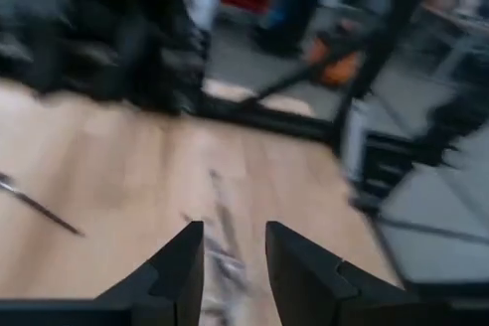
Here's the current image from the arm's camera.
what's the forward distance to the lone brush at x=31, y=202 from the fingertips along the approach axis 262 millimetres.
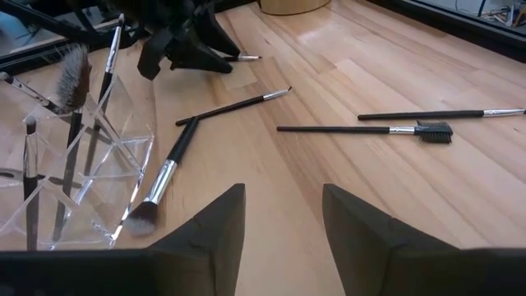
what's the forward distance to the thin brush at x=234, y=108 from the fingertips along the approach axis 206 millimetres.
